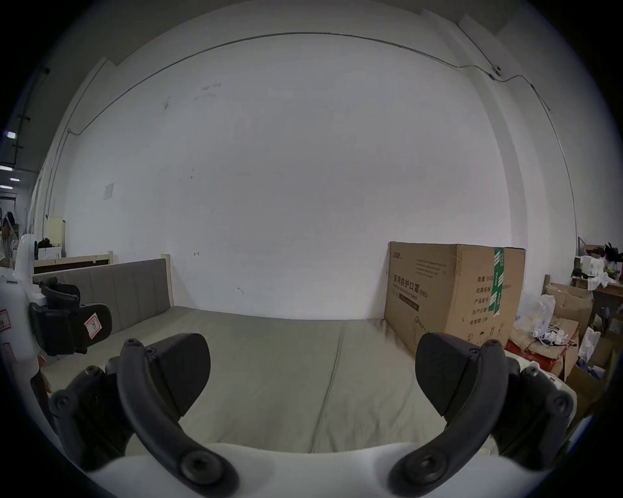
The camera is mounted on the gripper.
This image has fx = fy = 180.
The distance between the camera and the surface at <290, 218> comes out to 1078 mm.
Between the surface at <250, 406> and the surface at <202, 212>, the one more in the foreground is the surface at <250, 406>.
A string stretched from the surface at <179, 186> to the surface at <312, 132> would measure 1018 mm.
The distance between the lens and the surface at <312, 132> is 1052 mm.
